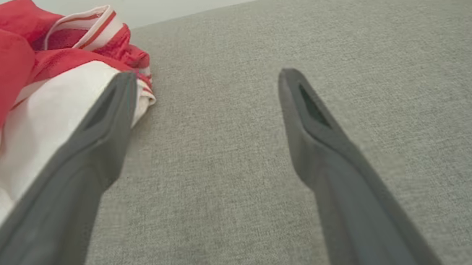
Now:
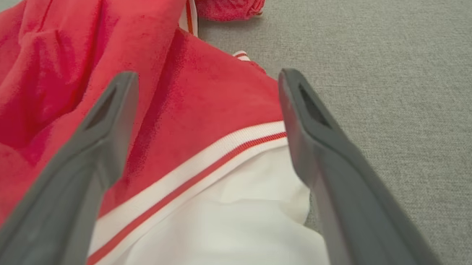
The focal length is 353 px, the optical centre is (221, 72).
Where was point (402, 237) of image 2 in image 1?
on the gripper
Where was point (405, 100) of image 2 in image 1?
hidden
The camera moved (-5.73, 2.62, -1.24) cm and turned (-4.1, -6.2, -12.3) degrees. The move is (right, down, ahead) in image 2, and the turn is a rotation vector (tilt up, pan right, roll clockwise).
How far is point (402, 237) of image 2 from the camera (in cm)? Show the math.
Match in image 1: it moves with the camera, so can't triangulate
Estimated depth: about 6.0 cm
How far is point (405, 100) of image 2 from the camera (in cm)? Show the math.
Match in image 1: hidden, so can't triangulate
Estimated depth: about 22.2 cm
